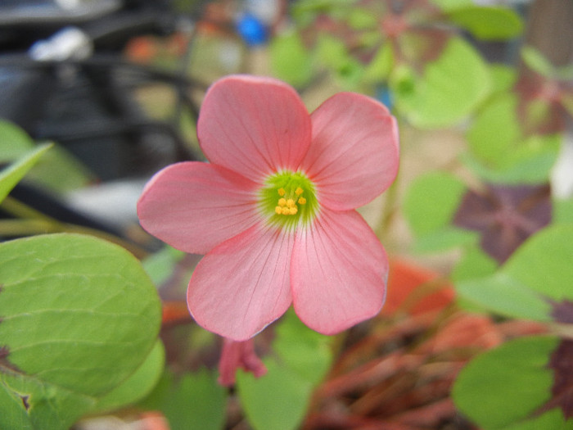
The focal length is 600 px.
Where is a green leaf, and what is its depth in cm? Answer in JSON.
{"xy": [506, 382], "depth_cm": 7.4}
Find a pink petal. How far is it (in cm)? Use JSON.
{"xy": [338, 272], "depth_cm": 6.3}
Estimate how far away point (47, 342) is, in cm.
6.0
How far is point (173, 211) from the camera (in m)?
0.06
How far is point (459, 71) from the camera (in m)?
0.10
